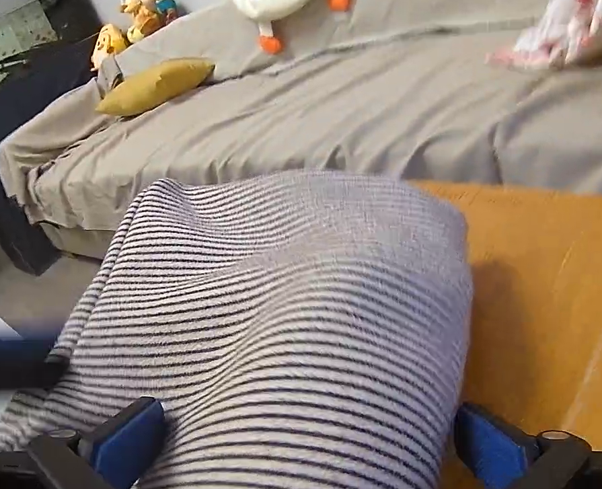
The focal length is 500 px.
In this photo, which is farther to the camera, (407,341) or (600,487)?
(407,341)

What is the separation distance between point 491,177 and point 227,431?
20.00 inches

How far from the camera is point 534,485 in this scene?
0.221 ft

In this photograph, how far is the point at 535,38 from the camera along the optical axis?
2.076 feet

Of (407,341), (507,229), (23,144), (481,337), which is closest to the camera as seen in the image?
(407,341)

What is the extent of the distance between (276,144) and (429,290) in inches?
26.97

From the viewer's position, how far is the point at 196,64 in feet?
5.077

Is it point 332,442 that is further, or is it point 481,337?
point 481,337

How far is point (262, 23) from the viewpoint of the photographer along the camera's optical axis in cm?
135.2

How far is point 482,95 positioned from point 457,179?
13.4 centimetres

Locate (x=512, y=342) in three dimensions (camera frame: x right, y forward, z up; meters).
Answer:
(0.083, 0.182, -0.038)

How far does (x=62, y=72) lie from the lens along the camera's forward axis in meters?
2.076

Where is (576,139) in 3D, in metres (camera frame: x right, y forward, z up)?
(0.283, 0.458, 0.114)

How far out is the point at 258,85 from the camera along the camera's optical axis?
3.821ft

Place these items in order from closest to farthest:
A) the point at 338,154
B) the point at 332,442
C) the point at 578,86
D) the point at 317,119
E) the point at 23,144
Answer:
the point at 332,442
the point at 578,86
the point at 338,154
the point at 317,119
the point at 23,144

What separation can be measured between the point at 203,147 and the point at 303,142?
11.58 inches

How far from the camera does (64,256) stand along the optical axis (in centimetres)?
206.7

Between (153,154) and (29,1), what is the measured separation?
182.8 cm

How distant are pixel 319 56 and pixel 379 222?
3.786 ft

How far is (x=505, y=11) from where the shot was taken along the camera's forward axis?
92.8 centimetres

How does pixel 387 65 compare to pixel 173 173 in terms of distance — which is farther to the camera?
pixel 173 173

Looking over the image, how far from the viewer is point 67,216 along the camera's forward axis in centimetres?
157.3

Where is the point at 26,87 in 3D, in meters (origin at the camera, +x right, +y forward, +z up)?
(-1.249, 1.972, 0.744)
